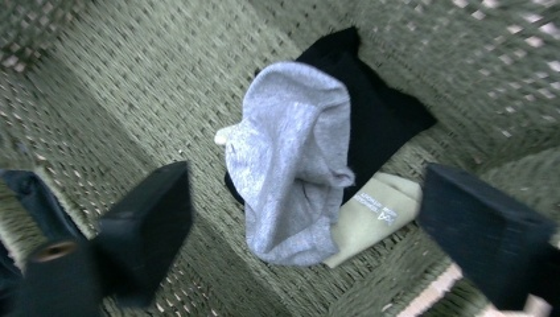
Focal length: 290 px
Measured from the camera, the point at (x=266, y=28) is 10.1 in away.
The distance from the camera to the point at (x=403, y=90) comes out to 9.1 in.
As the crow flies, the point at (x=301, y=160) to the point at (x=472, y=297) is 3.7 in.
